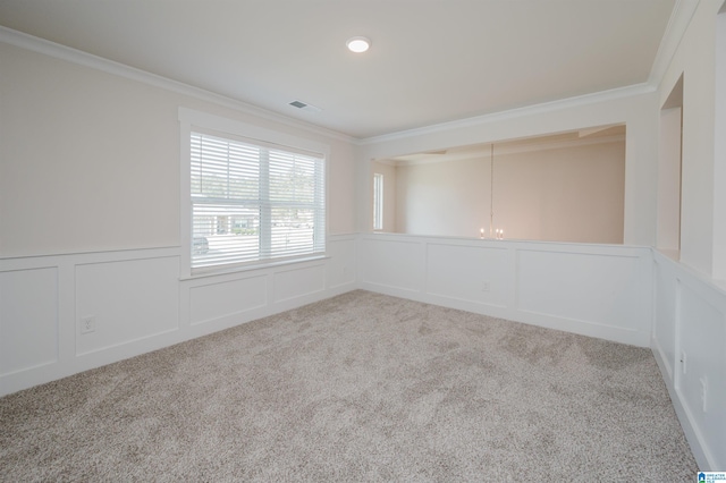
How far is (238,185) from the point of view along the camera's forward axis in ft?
11.5

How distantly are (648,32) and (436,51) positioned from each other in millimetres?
1356

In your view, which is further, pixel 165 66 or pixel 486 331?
pixel 486 331

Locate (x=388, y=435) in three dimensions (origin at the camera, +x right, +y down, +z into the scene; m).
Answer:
(0.14, 1.06, 1.75)

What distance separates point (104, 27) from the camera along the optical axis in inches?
82.1

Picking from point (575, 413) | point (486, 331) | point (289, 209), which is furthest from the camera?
point (289, 209)

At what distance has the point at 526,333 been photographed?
331cm

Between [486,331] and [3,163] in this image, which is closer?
[3,163]

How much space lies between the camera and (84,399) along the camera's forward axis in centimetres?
210

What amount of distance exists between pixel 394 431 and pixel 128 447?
1393 millimetres

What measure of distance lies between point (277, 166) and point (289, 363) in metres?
2.38

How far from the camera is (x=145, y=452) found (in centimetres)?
162

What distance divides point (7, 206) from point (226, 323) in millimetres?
1937

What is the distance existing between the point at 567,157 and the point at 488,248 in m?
2.53

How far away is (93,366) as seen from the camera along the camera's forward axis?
8.30 ft

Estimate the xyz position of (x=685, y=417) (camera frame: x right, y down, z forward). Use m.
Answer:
(1.74, 0.95, 1.73)

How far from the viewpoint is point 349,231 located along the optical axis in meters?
5.09

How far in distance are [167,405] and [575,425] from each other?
247cm

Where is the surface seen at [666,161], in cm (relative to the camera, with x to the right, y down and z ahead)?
(263, -69, 278)

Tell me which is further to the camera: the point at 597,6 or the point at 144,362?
the point at 144,362

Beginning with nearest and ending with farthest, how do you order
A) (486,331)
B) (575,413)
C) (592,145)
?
(575,413), (486,331), (592,145)

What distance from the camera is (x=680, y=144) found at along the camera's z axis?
9.01 feet

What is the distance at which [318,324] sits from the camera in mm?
3541
